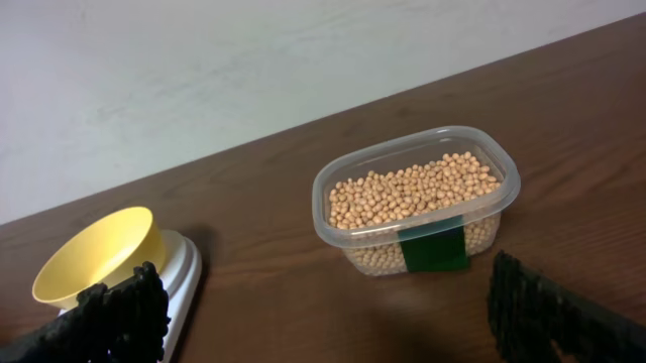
required lateral move for the green label at pixel (434, 251): Right
forward distance from fingertips along the tool axis to the green label at pixel (434, 251): 13.4 centimeters
hand lateral shift for the scale at pixel (180, 272): Left 14.4 centimeters
